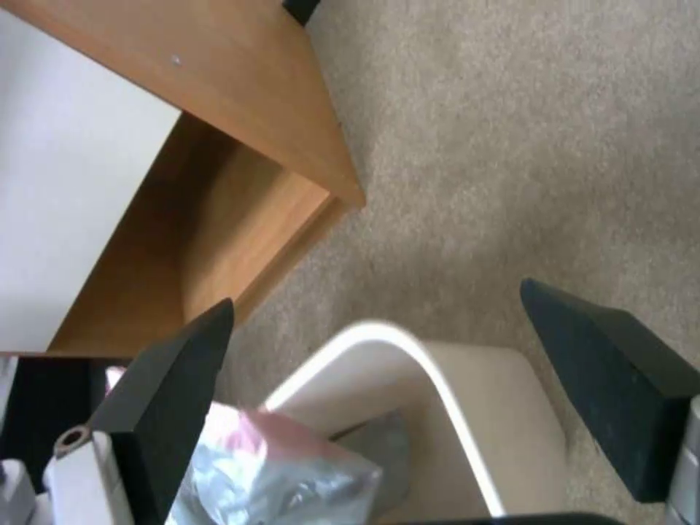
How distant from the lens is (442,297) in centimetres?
43.3

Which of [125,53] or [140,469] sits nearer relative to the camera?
[140,469]

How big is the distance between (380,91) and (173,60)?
0.307 meters

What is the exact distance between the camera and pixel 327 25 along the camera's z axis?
24.43 inches

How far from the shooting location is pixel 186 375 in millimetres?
93

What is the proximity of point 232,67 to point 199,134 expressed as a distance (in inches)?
14.25

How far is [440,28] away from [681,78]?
0.268 metres

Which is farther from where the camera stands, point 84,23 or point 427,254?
point 427,254

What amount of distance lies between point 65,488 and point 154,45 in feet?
1.045

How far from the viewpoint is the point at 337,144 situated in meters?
0.532

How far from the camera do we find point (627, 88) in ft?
1.131

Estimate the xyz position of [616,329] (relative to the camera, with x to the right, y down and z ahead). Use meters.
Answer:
(0.066, 0.012, 0.087)

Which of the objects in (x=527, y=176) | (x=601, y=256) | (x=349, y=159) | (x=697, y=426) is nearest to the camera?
(x=697, y=426)

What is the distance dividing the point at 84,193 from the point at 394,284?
350 millimetres

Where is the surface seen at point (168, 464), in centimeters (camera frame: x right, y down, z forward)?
(-4.3, 3.6, 8.4)

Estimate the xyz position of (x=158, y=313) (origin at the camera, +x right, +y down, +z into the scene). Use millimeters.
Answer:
(-339, 67, 627)

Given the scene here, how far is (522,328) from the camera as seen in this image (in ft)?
1.222

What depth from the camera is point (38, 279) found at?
382 mm

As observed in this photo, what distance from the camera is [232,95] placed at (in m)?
0.367

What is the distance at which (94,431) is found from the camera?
72 mm

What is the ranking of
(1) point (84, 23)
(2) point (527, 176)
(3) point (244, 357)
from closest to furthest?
(1) point (84, 23) < (2) point (527, 176) < (3) point (244, 357)

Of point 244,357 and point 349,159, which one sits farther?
point 244,357

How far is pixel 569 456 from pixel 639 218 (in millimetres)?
180
